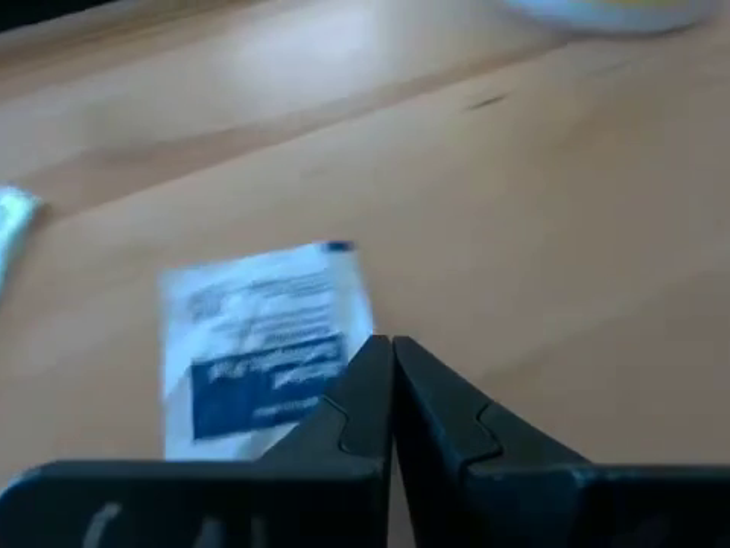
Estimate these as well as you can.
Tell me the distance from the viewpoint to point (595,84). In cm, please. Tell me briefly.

From the lens, point (595,84) is about 17.2 centimeters away.

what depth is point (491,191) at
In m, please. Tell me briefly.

Point (491,191) appears at a camera distance of 0.148 meters.

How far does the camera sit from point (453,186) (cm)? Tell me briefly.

From the lens, point (453,186) is about 14.9 centimeters away.

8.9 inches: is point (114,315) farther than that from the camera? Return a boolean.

false

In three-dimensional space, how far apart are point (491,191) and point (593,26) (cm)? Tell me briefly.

In the real scene, point (491,191) and point (593,26) are separated by 8.6 centimeters, point to point.

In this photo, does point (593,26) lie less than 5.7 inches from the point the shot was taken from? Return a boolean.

false

